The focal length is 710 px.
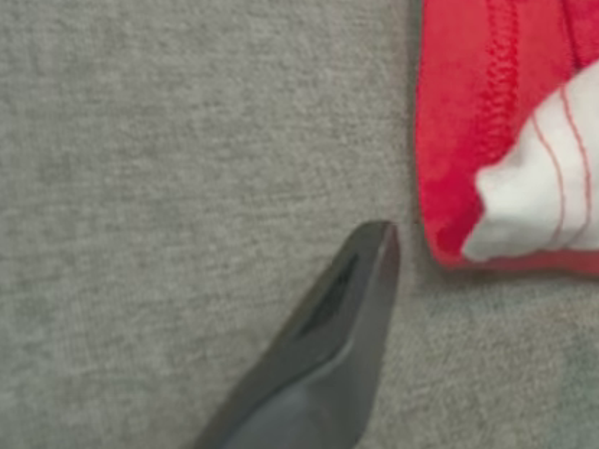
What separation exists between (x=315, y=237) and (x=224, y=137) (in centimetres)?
2.0

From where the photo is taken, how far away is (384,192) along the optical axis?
0.370 ft

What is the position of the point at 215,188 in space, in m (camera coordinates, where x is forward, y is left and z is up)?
(0.106, 0.011, 0.005)

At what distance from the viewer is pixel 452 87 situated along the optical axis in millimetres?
119

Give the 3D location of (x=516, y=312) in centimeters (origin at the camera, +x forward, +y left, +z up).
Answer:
(11.0, -3.4, -1.4)

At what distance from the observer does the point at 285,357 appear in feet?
0.277

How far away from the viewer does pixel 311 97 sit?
0.381 feet

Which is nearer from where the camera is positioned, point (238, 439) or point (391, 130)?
point (238, 439)

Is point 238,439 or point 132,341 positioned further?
point 132,341

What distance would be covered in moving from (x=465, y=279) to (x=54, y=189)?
0.058 metres

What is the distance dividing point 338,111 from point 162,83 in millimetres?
26

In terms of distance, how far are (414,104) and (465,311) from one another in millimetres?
38

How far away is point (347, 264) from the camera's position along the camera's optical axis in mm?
97

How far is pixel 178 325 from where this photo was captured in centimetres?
9.8

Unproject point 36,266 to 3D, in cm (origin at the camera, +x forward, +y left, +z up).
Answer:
(9.7, 3.0, -0.5)

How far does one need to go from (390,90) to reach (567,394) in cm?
5.9

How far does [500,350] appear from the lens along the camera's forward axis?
0.352 ft

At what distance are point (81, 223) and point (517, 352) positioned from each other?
0.210ft

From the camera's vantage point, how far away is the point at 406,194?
11.4cm

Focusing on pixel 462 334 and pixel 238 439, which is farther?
pixel 462 334

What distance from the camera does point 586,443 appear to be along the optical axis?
0.105 metres
